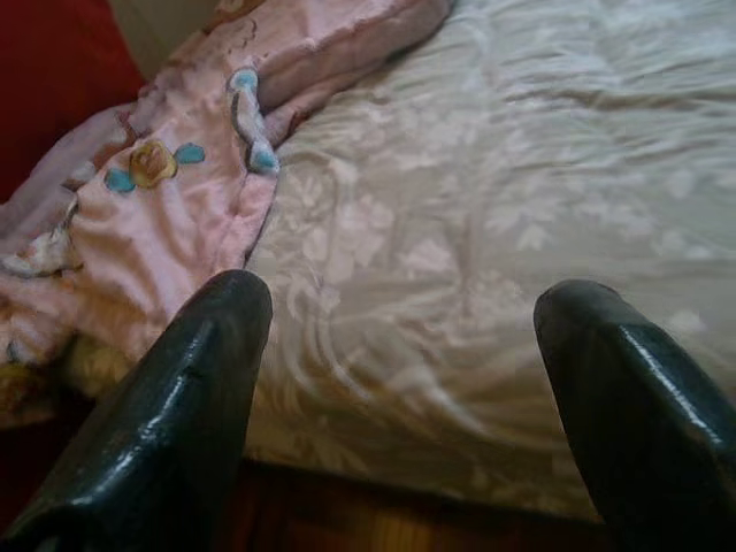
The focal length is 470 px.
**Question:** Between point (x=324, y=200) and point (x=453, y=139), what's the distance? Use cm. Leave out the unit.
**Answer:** 17.2

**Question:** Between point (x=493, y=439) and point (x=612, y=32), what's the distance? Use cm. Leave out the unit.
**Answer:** 52.0

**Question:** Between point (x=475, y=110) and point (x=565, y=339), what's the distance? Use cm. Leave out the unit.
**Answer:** 53.6

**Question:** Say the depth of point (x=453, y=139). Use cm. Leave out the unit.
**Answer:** 55.0

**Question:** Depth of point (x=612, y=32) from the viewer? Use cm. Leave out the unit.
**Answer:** 56.8

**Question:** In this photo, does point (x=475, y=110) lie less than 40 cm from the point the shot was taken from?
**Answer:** no

